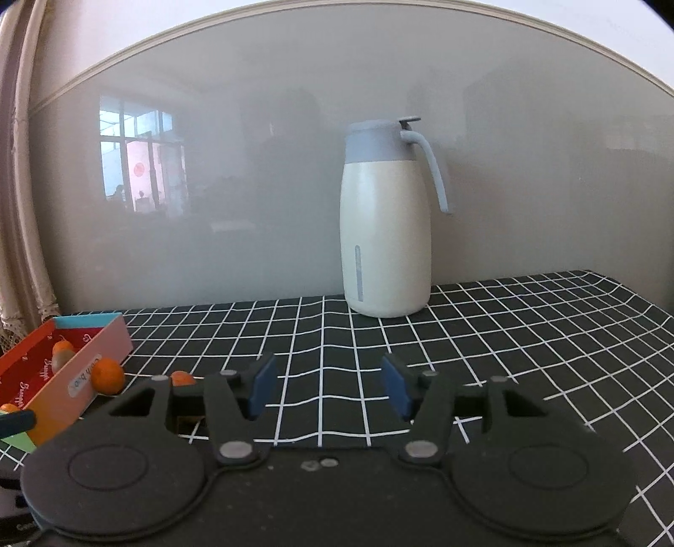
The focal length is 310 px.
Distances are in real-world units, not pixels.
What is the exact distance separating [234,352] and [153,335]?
0.167 metres

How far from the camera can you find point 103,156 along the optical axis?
1.582 feet

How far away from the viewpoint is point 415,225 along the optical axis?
0.396m

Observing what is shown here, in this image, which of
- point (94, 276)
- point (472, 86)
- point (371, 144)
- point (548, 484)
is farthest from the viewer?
point (94, 276)

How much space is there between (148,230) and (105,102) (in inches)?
12.42

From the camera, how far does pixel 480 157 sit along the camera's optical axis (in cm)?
47.6

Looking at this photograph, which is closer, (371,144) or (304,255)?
(371,144)

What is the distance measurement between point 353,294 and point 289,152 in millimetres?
258

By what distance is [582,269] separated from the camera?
52.9 cm

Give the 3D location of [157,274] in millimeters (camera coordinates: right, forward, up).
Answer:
(-343, 555, 21)

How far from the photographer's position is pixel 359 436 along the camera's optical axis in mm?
236

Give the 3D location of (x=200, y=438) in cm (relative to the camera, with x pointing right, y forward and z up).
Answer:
(-11.3, 23.3, -13.3)

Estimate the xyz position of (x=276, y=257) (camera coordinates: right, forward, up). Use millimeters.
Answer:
(-93, 540, 49)

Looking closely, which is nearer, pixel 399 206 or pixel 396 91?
pixel 399 206

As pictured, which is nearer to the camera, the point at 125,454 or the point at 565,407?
the point at 125,454

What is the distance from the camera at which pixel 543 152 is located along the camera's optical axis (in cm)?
46.4

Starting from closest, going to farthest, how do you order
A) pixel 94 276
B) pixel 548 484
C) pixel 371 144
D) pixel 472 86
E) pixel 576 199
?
pixel 548 484, pixel 371 144, pixel 472 86, pixel 576 199, pixel 94 276

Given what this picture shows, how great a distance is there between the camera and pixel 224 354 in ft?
1.241

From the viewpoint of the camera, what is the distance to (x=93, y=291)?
57.2 centimetres

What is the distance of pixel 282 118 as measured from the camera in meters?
0.468

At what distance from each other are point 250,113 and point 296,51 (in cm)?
14.0

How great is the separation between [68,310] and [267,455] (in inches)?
33.25

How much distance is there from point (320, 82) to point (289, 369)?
1.473 feet
